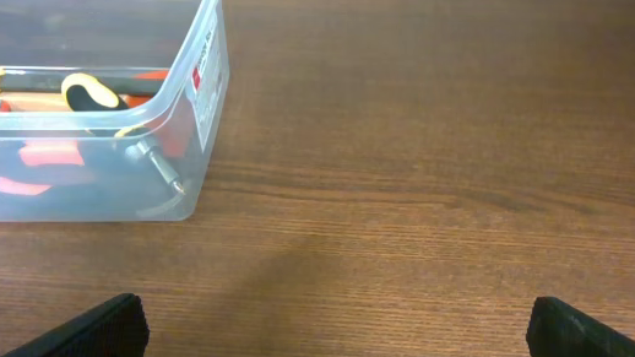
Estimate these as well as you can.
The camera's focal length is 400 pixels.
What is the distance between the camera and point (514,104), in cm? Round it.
34 centimeters, roughly.

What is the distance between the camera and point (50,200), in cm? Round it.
24 centimeters, roughly.

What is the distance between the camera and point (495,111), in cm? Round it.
33 centimeters, roughly.

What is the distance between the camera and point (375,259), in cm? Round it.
24 centimeters, roughly.

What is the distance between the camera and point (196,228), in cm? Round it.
26 centimeters, roughly.

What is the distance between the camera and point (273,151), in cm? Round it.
30 centimeters, roughly.

